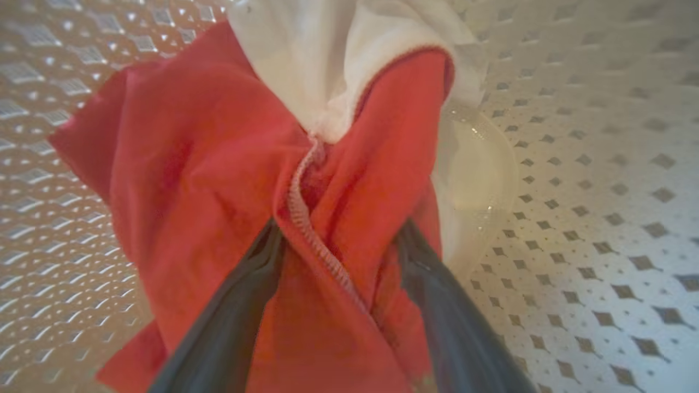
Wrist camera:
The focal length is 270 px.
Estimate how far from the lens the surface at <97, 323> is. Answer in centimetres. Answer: 15.2
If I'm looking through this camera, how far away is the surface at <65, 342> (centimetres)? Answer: 13.5
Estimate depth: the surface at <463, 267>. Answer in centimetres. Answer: 17.7
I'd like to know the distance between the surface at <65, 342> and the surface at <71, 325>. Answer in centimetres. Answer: 0.9
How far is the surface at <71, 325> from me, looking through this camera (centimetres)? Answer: 13.7
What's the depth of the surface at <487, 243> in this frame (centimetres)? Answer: 17.1
